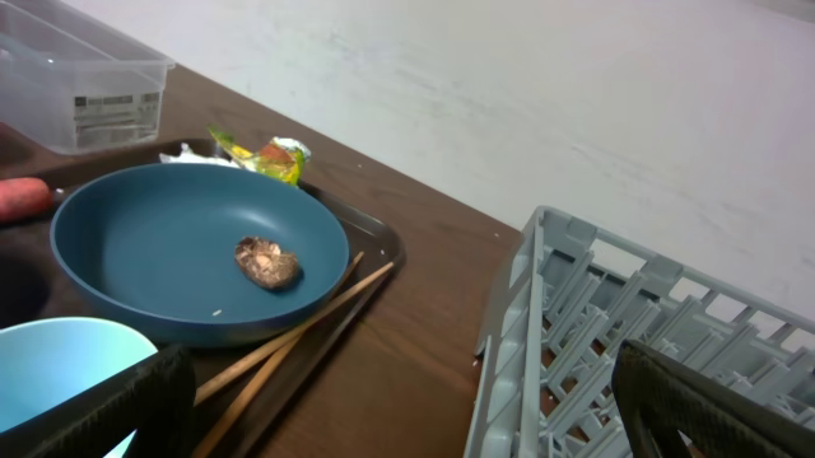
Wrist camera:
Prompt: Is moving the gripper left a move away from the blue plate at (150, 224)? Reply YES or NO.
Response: NO.

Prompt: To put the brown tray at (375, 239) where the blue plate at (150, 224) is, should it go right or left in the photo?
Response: Left.

